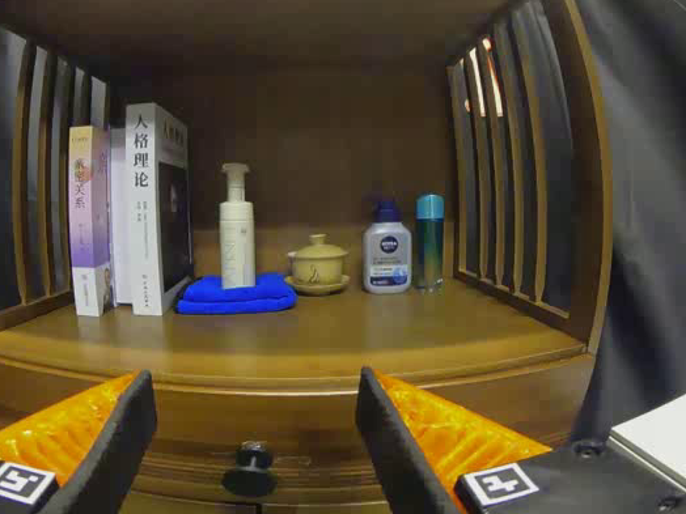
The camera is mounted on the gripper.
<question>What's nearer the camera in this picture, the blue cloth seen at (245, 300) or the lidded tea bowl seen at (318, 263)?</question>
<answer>the blue cloth</answer>
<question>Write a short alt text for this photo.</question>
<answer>A robot gripper faces a wooden shelf holding books, bottles, a folded cloth and a lidded cup.</answer>
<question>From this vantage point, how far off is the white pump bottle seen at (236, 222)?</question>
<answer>51.0 cm</answer>
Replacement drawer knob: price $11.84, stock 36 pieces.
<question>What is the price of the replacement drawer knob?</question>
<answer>$11.84</answer>
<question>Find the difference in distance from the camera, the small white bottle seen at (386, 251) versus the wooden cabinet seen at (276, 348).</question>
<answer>19.1 cm</answer>
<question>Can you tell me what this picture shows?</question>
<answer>It shows the inside of a brown cabinet with upright books on the left and toiletry bottles and a small lidded cup further right, seen from between two black and orange gripper fingers.</answer>
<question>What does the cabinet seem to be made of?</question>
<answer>Brown wood</answer>
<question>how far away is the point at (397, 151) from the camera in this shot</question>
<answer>62.6 cm</answer>
